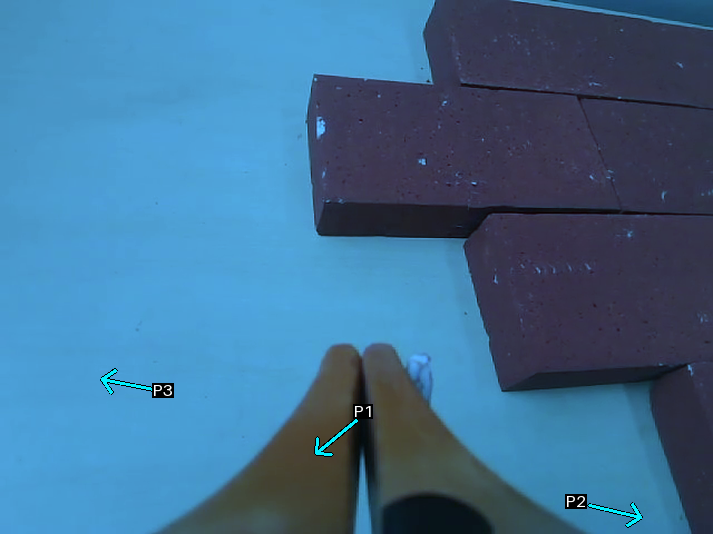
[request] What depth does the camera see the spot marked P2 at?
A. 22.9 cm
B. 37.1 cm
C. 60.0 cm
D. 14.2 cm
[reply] B
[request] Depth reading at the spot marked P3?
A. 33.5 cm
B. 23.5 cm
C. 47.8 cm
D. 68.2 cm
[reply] A
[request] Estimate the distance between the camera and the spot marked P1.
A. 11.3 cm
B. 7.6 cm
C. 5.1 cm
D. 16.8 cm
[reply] B
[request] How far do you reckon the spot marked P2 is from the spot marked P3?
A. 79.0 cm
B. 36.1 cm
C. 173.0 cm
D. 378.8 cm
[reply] B
